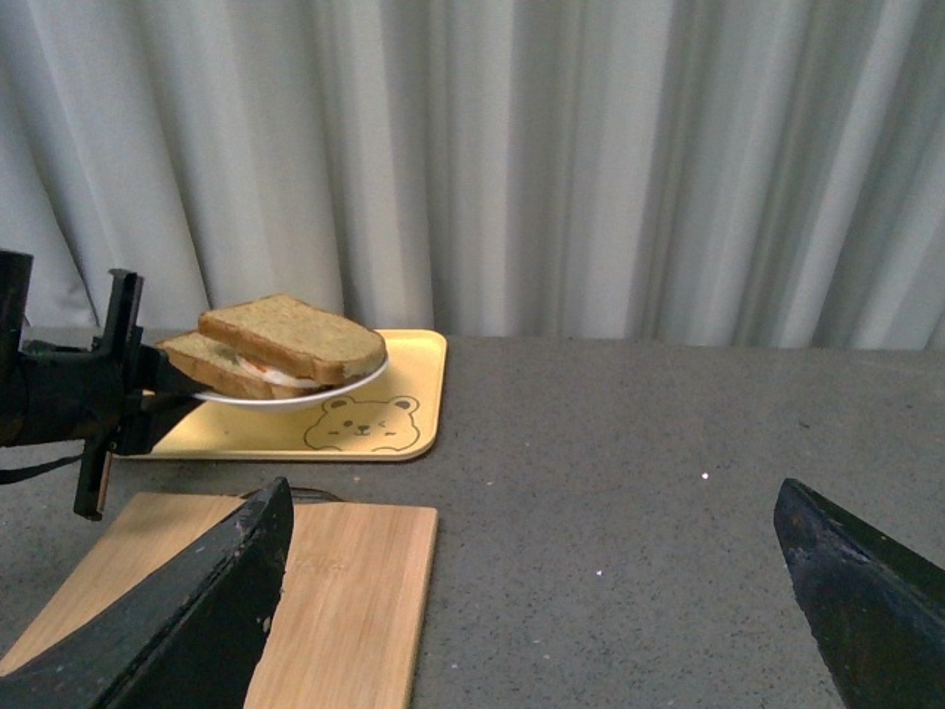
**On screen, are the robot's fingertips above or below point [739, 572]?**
Above.

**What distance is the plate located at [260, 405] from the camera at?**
45.5 cm.

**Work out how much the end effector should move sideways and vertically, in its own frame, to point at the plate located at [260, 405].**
Left by 17.4 cm, down by 18.7 cm.

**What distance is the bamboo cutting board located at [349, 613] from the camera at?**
36.5 cm.

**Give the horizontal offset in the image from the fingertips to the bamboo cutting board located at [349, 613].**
Left by 8.6 cm.

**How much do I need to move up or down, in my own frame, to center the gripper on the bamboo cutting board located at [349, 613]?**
Down by 25.0 cm.

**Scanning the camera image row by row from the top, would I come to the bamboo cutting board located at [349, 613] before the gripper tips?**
No.

